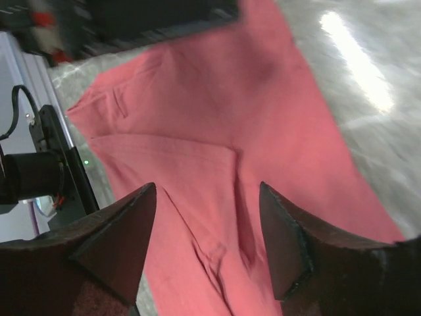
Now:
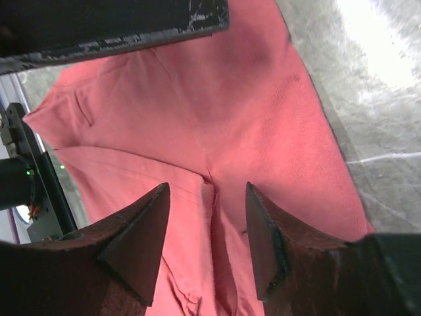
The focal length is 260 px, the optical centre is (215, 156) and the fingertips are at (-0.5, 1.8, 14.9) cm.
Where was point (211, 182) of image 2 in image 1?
[234, 152]
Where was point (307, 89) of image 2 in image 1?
[308, 75]
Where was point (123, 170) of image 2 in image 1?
[155, 151]
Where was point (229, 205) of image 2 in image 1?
[251, 168]
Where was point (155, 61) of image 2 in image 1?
[186, 61]
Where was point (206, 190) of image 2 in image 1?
[230, 158]
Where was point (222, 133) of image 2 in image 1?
[244, 111]
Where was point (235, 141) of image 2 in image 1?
[255, 117]
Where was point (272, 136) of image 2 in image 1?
[284, 111]
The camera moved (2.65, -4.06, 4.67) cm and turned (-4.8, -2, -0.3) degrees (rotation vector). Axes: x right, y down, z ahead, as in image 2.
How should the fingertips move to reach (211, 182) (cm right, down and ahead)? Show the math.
Same point in image 1: (234, 152)
Lens distortion: small
With the camera's turn undone = (234, 152) rotated by (4.8, 2, 0.3) degrees = (243, 130)
Parallax in y = 130 - 182 = -52 px
Pixels from centre = 130 - 156 = -26 px
Depth = (focal length × move down - pixels from centre × move ahead) / parallax = (260 × (-4.06) - (-26) × 4.67) / (-52) = (-1055.6 - (-121.42)) / (-52) = -934.18 / (-52) = 18.0 cm
Right of the camera = (x - centre x) × depth / focal length = (211 - 215) × 18.0 / 260 = -0.3 cm
Down from the camera = (y - centre y) × depth / focal length = (182 - 156) × 18.0 / 260 = 1.8 cm
Offset = (right, down, depth) - fingertips = (-0.3, 1.8, 18.0) - (-0.5, 1.8, 14.9) = (0.2, 0.0, 3.1) cm
Between the fingers? no
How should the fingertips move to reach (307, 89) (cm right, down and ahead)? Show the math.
Same point in image 1: (308, 75)
Lens distortion: small
With the camera's turn undone = (308, 75) rotated by (4.8, 2, 0.3) degrees = (322, 50)
Parallax in y = 50 - 89 = -39 px
Pixels from centre = 50 - 156 = -106 px
Depth = (focal length × move down - pixels from centre × move ahead) / parallax = (260 × (-4.06) - (-106) × 4.67) / (-39) = (-1055.6 - (-495.02)) / (-39) = -560.58 / (-39) = 14.4 cm
Right of the camera = (x - centre x) × depth / focal length = (307 - 215) × 14.4 / 260 = 5.1 cm
Down from the camera = (y - centre y) × depth / focal length = (89 - 156) × 14.4 / 260 = -3.7 cm
Offset = (right, down, depth) - fingertips = (5.1, -3.7, 14.4) - (-0.5, 1.8, 14.9) = (5.6, -5.5, -0.5) cm
Between the fingers? no
